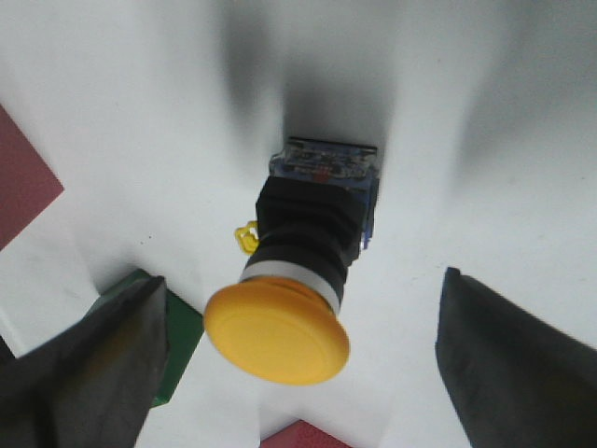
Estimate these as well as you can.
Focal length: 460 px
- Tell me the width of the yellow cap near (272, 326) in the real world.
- about 1.4 inches
